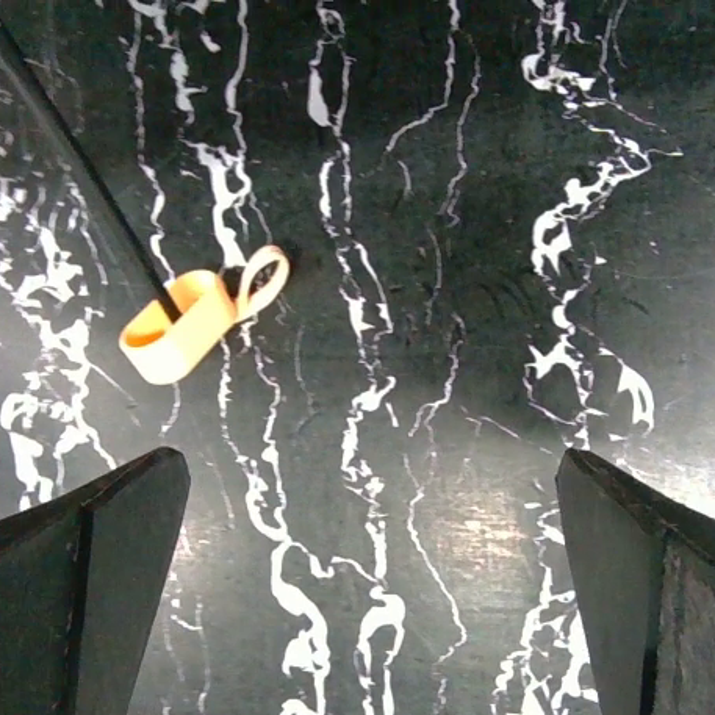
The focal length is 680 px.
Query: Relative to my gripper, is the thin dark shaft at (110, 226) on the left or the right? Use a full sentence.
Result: To reach the thin dark shaft at (110, 226), the hand has to go left.
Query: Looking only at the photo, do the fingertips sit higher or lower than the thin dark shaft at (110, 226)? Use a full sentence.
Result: In the photo, the fingertips appear lower than the thin dark shaft at (110, 226).
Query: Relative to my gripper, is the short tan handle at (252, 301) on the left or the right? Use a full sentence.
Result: To reach the short tan handle at (252, 301), the hand has to go left.
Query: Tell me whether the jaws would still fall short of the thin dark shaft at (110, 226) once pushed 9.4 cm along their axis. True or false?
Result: true
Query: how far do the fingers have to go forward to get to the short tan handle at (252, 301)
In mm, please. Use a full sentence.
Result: Measured along the approach axis, the fingertips are short of the short tan handle at (252, 301) by 152 mm.
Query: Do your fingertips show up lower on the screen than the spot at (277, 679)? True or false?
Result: False.
